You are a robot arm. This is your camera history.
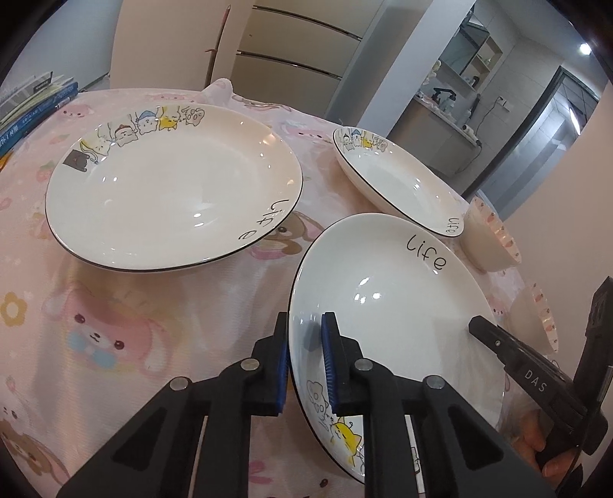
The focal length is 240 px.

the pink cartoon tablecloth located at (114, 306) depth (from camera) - 0.097 m
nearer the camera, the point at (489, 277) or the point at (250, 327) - the point at (250, 327)
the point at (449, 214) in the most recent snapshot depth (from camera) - 0.280 m
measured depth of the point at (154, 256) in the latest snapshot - 0.112 m
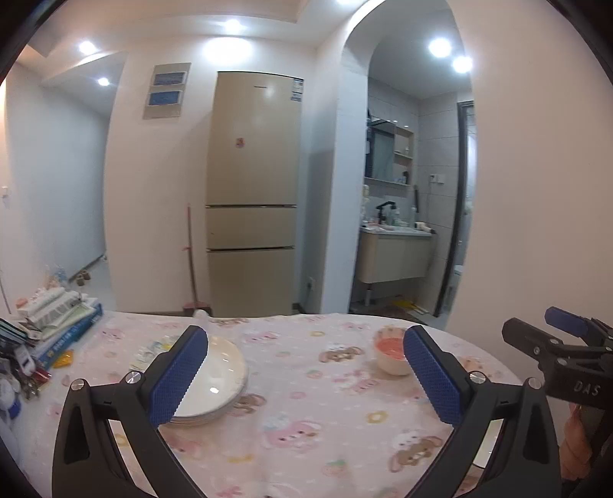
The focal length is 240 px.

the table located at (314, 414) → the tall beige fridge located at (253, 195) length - 1.155 m
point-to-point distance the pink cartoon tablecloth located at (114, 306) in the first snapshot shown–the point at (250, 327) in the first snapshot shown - 0.081 m
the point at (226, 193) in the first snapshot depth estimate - 0.167 m
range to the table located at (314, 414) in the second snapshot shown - 0.308 m
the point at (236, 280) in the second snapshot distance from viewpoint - 1.349 m
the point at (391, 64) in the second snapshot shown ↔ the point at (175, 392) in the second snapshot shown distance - 2.409 m
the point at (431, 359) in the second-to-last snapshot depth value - 0.155 m
